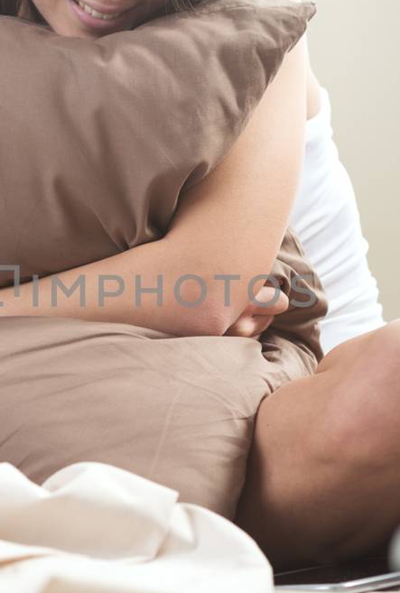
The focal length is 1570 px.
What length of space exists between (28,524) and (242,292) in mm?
487

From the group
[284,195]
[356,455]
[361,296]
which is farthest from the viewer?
[361,296]

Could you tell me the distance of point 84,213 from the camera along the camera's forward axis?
1431mm

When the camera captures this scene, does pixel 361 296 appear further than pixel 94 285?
Yes

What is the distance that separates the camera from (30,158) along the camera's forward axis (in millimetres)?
1395

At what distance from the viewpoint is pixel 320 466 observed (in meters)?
1.30

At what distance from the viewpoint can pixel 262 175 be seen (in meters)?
1.50

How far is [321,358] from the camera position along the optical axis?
1.64m

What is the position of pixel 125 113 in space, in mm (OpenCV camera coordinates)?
(-66, -163, 1386)

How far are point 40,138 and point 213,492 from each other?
1.16 ft

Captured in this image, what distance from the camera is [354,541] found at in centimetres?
135

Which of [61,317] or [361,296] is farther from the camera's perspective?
[361,296]

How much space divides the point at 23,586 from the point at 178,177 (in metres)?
0.68

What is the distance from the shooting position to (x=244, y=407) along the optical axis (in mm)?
1347

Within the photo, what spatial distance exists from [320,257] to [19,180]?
52cm

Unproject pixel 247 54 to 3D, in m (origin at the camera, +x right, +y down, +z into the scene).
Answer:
(0.04, -0.22, 1.44)

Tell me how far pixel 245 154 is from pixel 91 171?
0.17m

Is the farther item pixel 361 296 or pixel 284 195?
pixel 361 296

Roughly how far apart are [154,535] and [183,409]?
0.29 metres

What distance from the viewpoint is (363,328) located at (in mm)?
1815

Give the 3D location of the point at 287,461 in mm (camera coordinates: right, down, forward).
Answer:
(73, 139, 1321)

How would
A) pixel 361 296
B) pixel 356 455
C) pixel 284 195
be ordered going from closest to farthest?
1. pixel 356 455
2. pixel 284 195
3. pixel 361 296

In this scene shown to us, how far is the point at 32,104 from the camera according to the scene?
1403 millimetres
